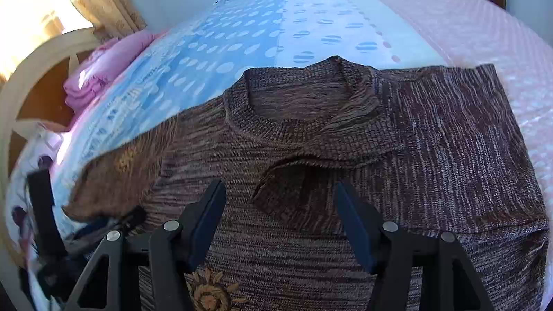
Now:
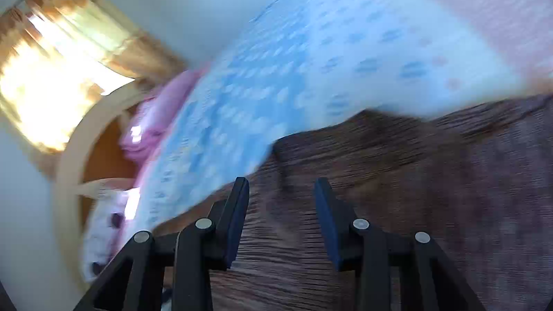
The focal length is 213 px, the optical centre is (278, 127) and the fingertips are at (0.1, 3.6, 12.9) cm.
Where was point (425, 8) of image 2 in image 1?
[385, 16]
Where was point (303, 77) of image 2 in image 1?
[274, 39]
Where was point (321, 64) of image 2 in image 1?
[293, 33]
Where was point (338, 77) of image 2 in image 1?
[307, 42]
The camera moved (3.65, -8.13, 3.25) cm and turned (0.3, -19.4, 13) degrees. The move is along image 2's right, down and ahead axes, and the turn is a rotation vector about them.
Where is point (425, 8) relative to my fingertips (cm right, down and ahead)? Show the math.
Same point in image 1: (385, 16)
Lens distortion: too large to triangulate
Depth by eye ≈ 18.2 cm
Right of the camera ≈ 17.8 cm
Down from the camera ≈ -14.5 cm
From the fingertips = (right, down, depth) − fingertips = (17.8, -14.5, 18.2) − (0.1, 3.6, 12.9) = (17.7, -18.1, 5.3) cm
Between the fingers? no
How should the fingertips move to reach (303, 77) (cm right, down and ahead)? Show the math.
Same point in image 1: (274, 39)
Lens distortion: too large to triangulate
Depth by eye ≈ 28.3 cm
Right of the camera ≈ 3.4 cm
Down from the camera ≈ -6.8 cm
From the fingertips = (right, down, depth) − fingertips = (3.4, -6.8, 28.3) − (0.1, 3.6, 12.9) = (3.3, -10.4, 15.4) cm
Between the fingers? no
